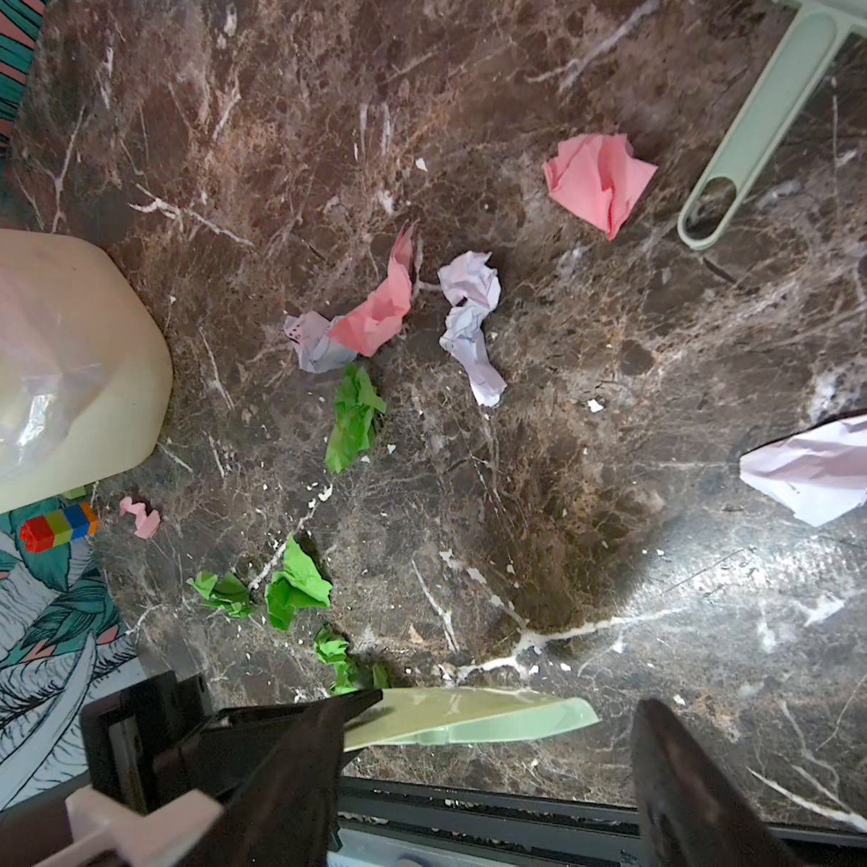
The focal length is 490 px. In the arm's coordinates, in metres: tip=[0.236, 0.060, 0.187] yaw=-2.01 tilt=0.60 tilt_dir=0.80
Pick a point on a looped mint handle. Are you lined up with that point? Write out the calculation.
Looped mint handle: pixel (749, 127)
Where the gripper would land, going straight down: (676, 469)
Gap right in the image ~ 0.014 m
Gap up in the image ~ 0.135 m
Image right, in the arm's axes = (cos(yaw), sin(yaw)) = (cos(-2.01), sin(-2.01)) = (-0.425, -0.905)
Image up, in the arm's axes = (-sin(yaw), cos(yaw)) = (0.905, -0.425)
Move = gap right * image right + gap up * image up = 0.014 * (-0.425, -0.905) + 0.135 * (0.905, -0.425) = (0.116, -0.070) m
Target = tip + move = (0.236, 0.060) + (0.116, -0.070) = (0.352, -0.010) m
Distance to move = sqrt(0.116**2 + (-0.070)**2) = 0.135 m
Lined up (within 0.02 m)? 0.135 >= 0.02, so no
